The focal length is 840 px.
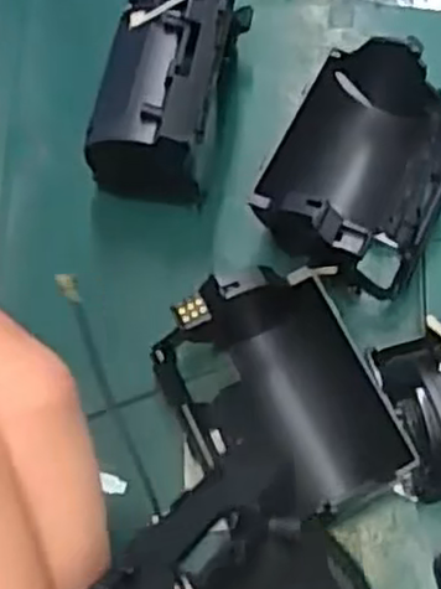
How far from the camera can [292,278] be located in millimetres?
241

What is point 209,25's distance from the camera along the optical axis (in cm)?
25.5

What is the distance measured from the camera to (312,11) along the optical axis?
310 millimetres

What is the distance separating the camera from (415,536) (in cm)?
23.7

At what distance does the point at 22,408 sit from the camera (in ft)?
0.395

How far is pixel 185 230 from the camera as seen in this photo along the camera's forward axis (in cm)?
29.0

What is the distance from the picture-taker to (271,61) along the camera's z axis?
0.307 m

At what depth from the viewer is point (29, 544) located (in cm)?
11.9
